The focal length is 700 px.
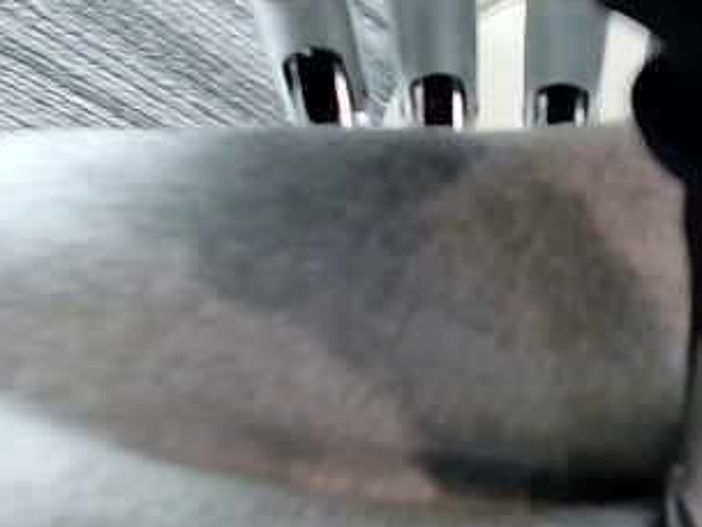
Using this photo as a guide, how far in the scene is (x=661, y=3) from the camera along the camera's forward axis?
5.9 cm

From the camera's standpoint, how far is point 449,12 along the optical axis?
133 millimetres

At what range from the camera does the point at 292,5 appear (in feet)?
0.415

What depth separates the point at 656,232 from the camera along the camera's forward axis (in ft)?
0.294
